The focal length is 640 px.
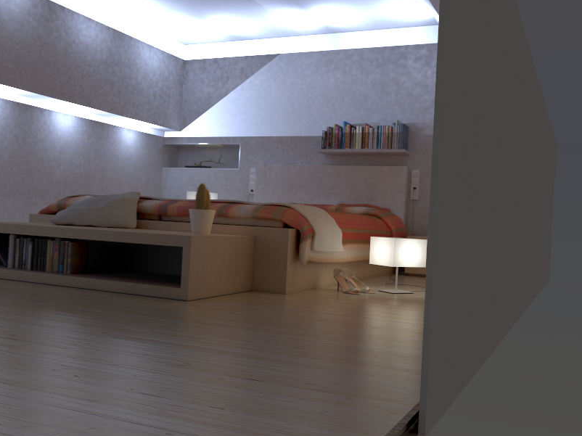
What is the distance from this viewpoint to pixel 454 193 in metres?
1.40

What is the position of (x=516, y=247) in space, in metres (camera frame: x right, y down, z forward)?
(0.96, 0.12, 2.75)

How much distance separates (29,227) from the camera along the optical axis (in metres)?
3.43

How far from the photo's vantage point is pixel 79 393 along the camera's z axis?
140cm

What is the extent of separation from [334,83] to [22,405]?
18.9 ft

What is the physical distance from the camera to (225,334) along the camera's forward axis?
220 cm

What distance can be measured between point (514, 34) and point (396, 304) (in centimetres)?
151

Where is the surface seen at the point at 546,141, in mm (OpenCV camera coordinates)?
(1777, -534, 4475)

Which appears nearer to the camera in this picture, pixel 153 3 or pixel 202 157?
pixel 153 3

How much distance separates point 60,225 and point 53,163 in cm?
245

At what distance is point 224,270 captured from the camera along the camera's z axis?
331 centimetres

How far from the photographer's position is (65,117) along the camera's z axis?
6092mm

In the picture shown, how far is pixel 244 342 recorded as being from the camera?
82.1 inches

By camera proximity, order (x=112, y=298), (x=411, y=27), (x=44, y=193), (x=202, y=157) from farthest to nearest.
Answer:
(x=202, y=157), (x=411, y=27), (x=44, y=193), (x=112, y=298)

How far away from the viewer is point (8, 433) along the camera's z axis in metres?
1.13

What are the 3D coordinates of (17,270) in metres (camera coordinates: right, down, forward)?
(-1.47, 0.29, 3.46)

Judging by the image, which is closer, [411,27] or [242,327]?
[242,327]

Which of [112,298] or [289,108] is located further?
[289,108]

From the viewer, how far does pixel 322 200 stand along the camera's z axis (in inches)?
259

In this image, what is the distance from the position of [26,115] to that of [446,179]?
16.9 feet

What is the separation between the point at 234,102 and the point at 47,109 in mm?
2070

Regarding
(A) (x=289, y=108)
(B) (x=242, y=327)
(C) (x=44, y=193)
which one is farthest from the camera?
(A) (x=289, y=108)

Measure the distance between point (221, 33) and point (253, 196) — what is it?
1.79 meters
